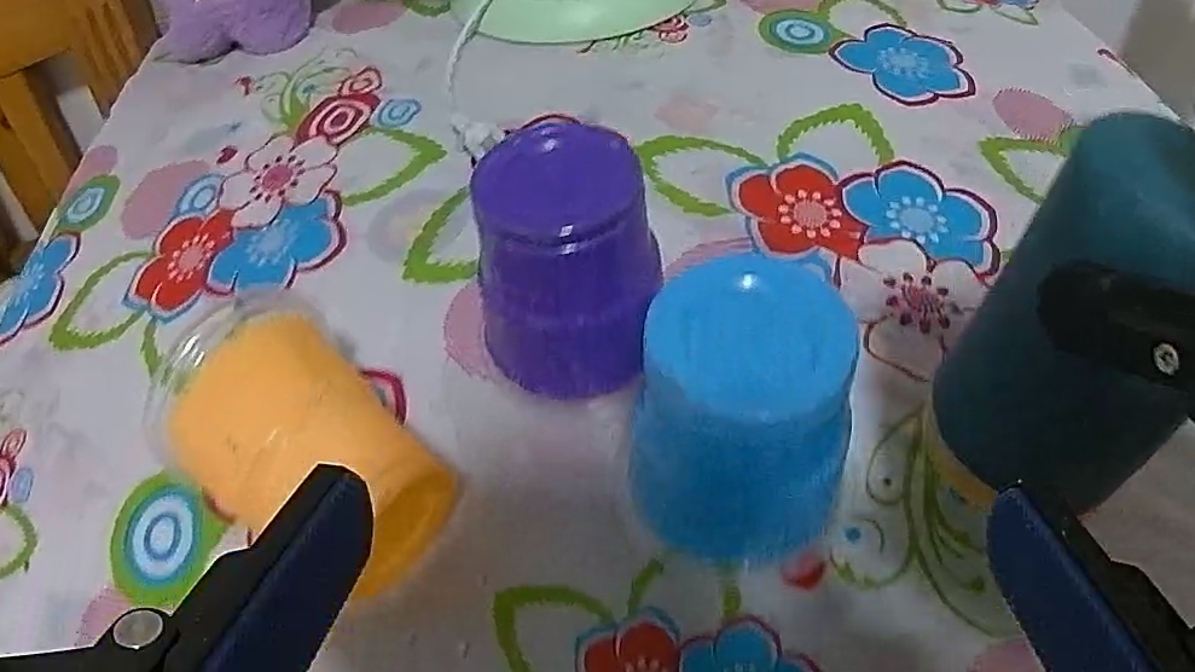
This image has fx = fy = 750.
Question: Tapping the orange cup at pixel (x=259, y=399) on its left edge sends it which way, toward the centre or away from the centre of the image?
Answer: Toward the centre.

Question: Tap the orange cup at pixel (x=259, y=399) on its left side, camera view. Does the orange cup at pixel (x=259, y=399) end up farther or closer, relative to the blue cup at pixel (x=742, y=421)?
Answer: Closer.

